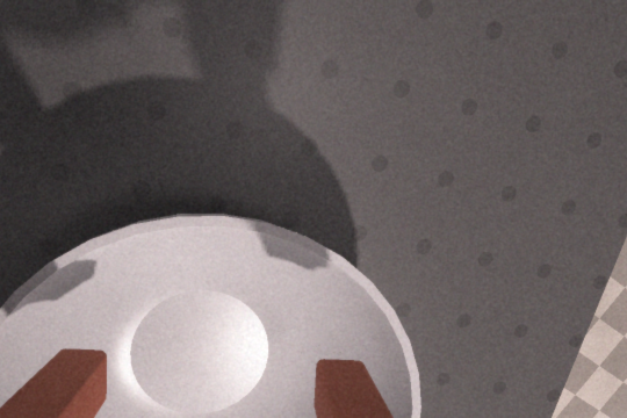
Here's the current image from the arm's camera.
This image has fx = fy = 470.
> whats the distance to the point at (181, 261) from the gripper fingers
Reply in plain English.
Straight-line range from the fingertips to the point at (181, 261): 5.5 cm.
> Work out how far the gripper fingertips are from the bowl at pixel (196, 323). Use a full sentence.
Right now, the bowl at pixel (196, 323) is 5.7 cm from the gripper tips.
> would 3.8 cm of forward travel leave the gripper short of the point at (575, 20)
yes
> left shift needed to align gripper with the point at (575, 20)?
no
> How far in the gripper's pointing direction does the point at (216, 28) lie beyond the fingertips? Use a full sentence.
The fingertips would draw even with the point at (216, 28) after a forward move of 4.4 cm.
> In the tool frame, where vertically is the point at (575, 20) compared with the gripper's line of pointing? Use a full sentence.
Relative to where the jaws point in the wrist view, the point at (575, 20) is 12.0 cm up.
